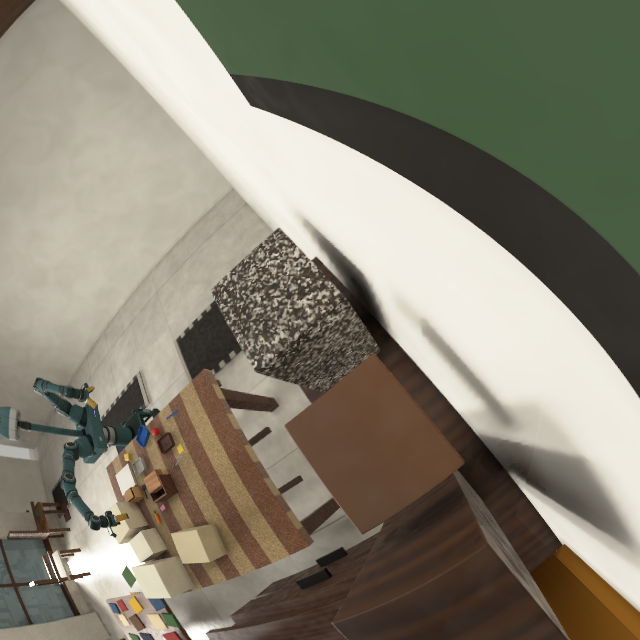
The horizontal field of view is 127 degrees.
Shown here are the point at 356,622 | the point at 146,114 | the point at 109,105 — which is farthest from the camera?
the point at 146,114

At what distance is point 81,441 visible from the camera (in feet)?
4.541

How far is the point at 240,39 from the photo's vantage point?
69 millimetres

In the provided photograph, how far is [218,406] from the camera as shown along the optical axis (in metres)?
1.372

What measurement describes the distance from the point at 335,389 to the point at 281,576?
2.362 m

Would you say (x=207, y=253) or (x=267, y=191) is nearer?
(x=267, y=191)

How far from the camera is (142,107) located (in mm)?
1865

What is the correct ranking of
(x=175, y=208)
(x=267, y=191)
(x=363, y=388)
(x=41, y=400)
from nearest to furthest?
(x=363, y=388) < (x=267, y=191) < (x=175, y=208) < (x=41, y=400)

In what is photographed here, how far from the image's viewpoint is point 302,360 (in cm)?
44.5

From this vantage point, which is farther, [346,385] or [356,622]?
[346,385]

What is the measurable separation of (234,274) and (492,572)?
0.488 meters

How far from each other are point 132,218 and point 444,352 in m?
3.476

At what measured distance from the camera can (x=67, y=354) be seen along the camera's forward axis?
3141 millimetres

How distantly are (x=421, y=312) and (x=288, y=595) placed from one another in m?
1.680

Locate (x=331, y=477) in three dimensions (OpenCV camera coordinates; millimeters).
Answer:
(11, 152, 251)

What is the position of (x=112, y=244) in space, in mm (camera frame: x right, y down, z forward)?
(-2421, -881, 2694)

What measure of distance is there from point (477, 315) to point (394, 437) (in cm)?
14.6

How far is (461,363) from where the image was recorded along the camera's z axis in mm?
262

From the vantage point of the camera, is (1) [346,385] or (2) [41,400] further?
(2) [41,400]

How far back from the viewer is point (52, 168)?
1.651 metres

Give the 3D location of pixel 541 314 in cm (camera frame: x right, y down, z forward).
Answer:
(8.8, -0.2, 9.1)

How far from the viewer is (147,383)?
8.830 ft

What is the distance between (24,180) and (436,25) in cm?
347.4
